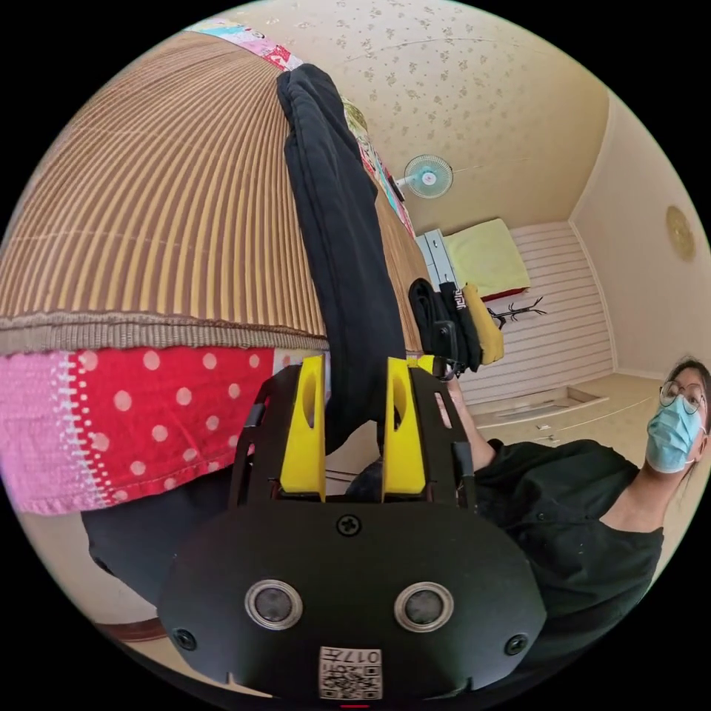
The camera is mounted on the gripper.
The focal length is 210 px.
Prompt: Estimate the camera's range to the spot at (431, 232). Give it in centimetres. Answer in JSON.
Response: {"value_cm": 293}

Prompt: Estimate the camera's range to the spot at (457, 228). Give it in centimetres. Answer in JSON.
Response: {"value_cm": 292}

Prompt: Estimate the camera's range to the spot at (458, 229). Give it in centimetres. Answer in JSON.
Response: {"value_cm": 294}

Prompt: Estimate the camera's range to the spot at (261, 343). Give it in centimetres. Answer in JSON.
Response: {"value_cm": 17}

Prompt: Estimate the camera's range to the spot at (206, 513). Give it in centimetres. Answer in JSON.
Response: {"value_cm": 13}

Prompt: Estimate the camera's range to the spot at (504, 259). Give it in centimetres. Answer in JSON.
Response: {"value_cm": 259}

